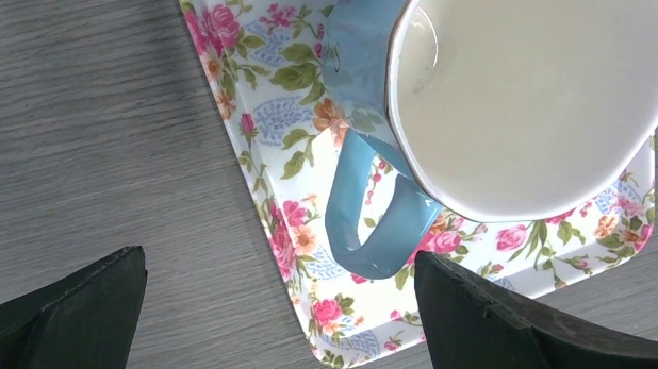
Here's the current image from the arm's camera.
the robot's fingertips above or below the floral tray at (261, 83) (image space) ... Below.
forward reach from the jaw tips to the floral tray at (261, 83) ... 10 cm.
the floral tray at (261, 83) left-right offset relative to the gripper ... 1 cm to the left.
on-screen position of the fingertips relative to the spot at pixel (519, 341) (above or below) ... Above.
